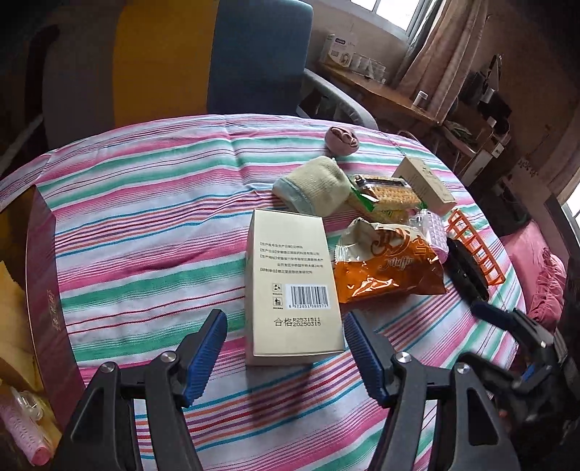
The beige carton seen at x=293, y=313 vs the orange packet seen at x=377, y=259, which is nearer the lens?
Answer: The beige carton
How far is the beige carton seen at x=293, y=313 to the orange packet seen at x=377, y=259? (in m) No need to be exact.
Answer: 0.10 meters
What's the distance to the small label seen at x=301, y=296 from the camera position? (in m) No need to be exact.
Answer: 0.12 meters
